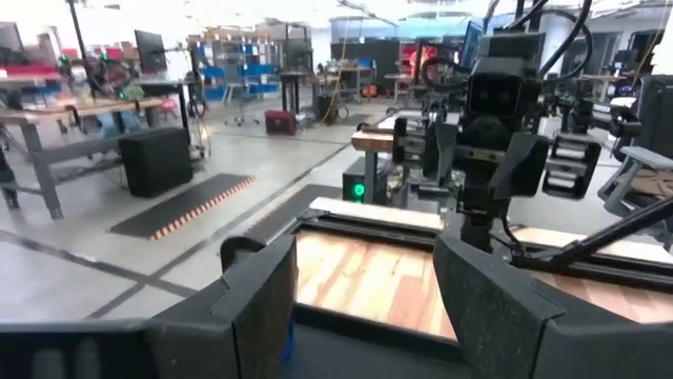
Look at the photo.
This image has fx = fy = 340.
(1) Depth of pixel 379,333 from the viewer? Use a full sentence.
Solution: Pixel 379,333 lies at roughly 45.8 centimetres from the camera.
(2) I want to know how far pixel 267,334 is from the camera. Use a full sentence.
Solution: The camera is separated from pixel 267,334 by 7.6 centimetres.
(3) What is the distance between pixel 201,148 and pixel 309,317, measured point to point? Use a full sentence.
Solution: The segment joining pixel 201,148 and pixel 309,317 has a length of 378.2 centimetres.
(4) In the actual world, pixel 267,334 is how far from pixel 124,107? Use a full sentence.
Solution: distance from pixel 267,334 to pixel 124,107 is roughly 344.5 centimetres
(5) How far is pixel 255,291 from where the picture was taken? Use a full sentence.
Solution: The z-distance from the camera to pixel 255,291 is 6.8 centimetres.
